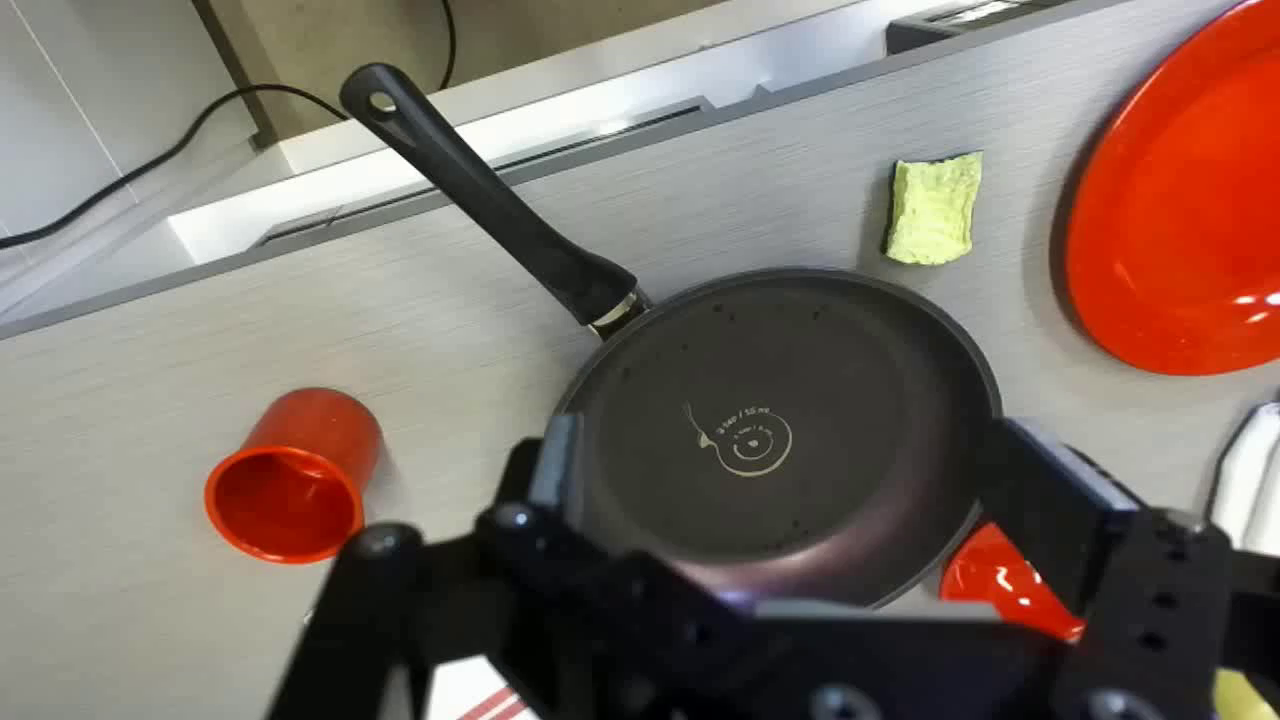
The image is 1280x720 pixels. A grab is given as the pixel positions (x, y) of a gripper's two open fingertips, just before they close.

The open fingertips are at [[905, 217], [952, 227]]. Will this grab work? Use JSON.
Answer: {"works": false, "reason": "too_narrow"}

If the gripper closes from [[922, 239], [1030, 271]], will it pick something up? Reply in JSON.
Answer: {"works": false, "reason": "finger_hits_object"}

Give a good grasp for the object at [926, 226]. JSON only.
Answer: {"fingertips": [[871, 218], [988, 206]]}

